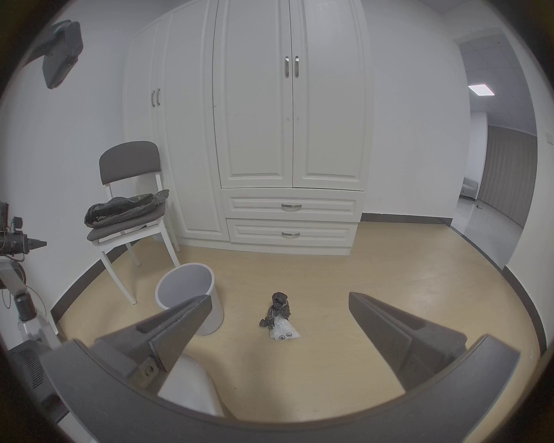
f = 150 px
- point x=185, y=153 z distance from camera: 73 cm
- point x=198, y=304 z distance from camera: 7 cm
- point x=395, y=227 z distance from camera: 127 cm
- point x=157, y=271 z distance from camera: 79 cm
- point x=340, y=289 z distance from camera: 71 cm
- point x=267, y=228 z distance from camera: 90 cm
